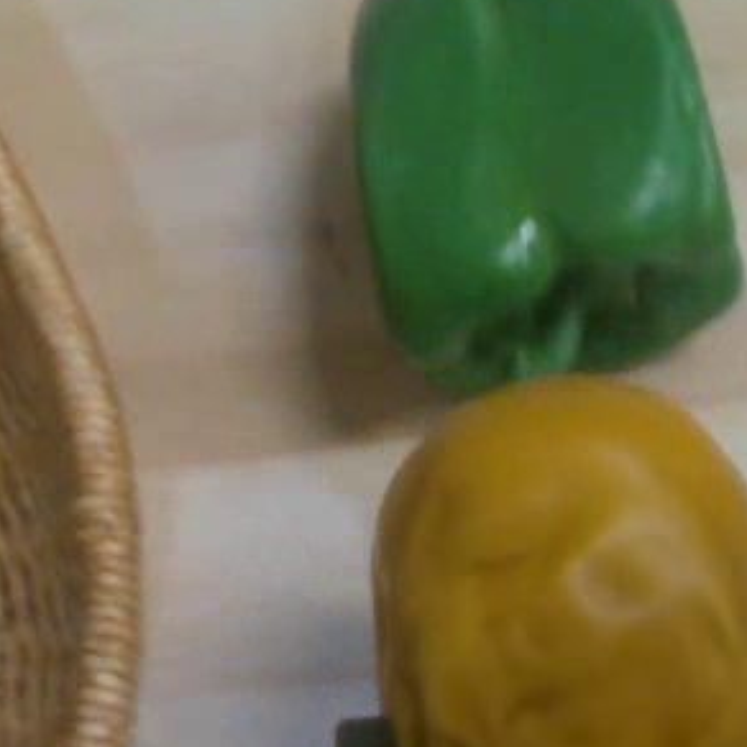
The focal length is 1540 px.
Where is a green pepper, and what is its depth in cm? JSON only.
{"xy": [548, 216], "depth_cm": 26.1}
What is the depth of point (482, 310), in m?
0.266
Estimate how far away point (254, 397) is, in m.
0.322
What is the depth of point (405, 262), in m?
0.268
